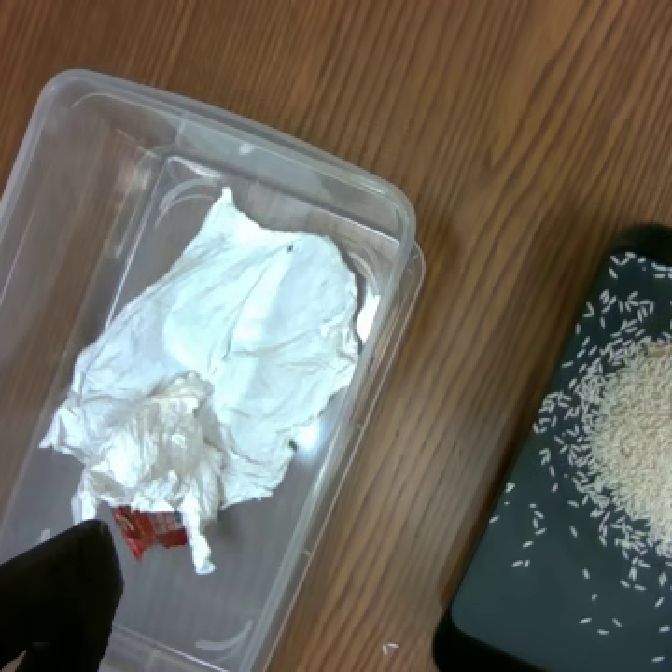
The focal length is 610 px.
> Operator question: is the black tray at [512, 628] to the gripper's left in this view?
No
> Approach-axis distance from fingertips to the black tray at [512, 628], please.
Roughly 186 mm.
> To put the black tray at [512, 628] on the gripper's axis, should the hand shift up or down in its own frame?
Down.
